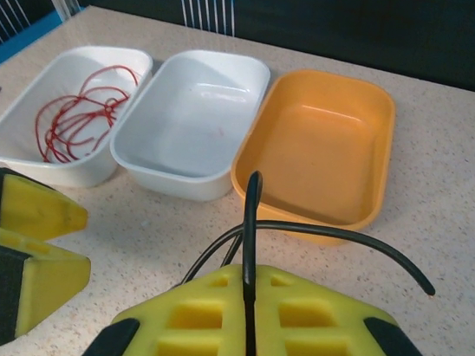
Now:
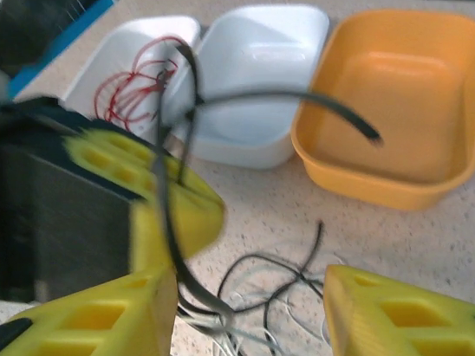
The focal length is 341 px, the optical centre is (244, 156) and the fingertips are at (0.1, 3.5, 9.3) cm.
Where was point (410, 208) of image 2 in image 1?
[327, 243]
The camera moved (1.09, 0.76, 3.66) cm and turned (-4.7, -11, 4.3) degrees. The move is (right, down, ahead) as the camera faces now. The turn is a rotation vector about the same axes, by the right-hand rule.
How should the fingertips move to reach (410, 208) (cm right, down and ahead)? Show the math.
Same point in image 1: (327, 243)
Lens distortion: small
Without the rotation = (327, 243) rotated by (4.7, 11, -4.3) degrees = (404, 209)
Parallax in x = 404 − 410 = -6 px, too small to triangulate
Depth by eye ≈ 31.2 cm
Right of the camera = (x − centre x) × depth ÷ focal length = (410 − 244) × 31.2 ÷ 341 = 15.2 cm
Down from the camera = (y − centre y) × depth ÷ focal length = (208 − 156) × 31.2 ÷ 341 = 4.8 cm
From the fingertips = (right, down, depth) − fingertips = (15.2, 4.8, 31.2) − (0.1, 3.5, 9.3) = (15.1, 1.3, 21.9) cm
Would the fingertips close on that exact spot? no
